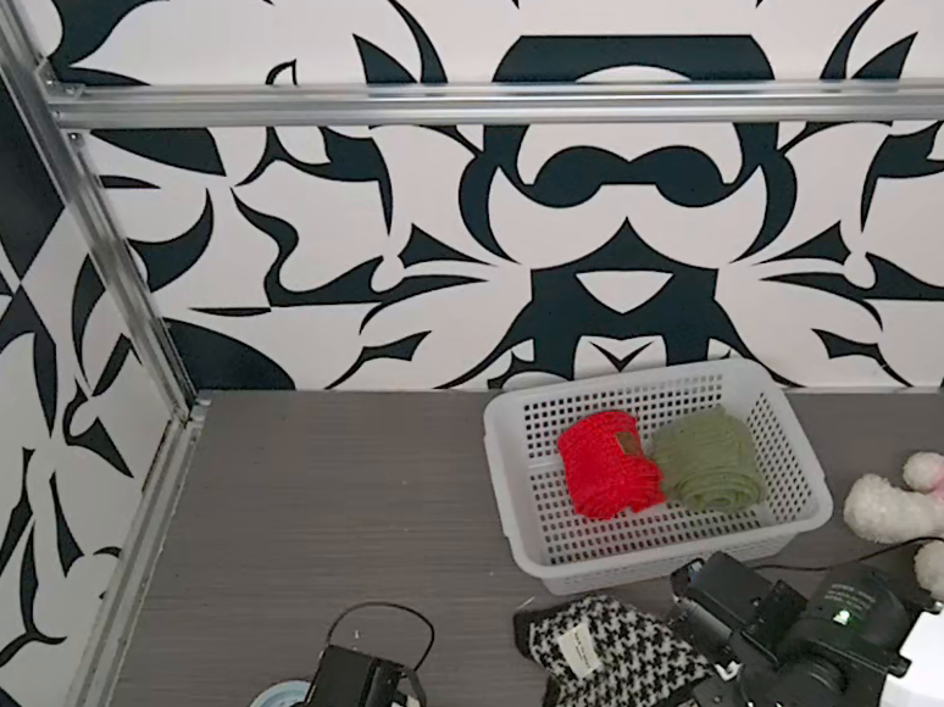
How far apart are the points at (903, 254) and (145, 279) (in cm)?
91.8
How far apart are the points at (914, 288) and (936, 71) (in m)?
0.276
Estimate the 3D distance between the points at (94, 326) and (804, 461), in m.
0.828
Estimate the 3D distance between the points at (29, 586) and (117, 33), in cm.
55.8
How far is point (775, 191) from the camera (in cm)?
104.0
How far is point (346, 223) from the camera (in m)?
1.061
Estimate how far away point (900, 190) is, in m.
1.041
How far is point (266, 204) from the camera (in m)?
1.038
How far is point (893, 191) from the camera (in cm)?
104.1
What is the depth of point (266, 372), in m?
1.224
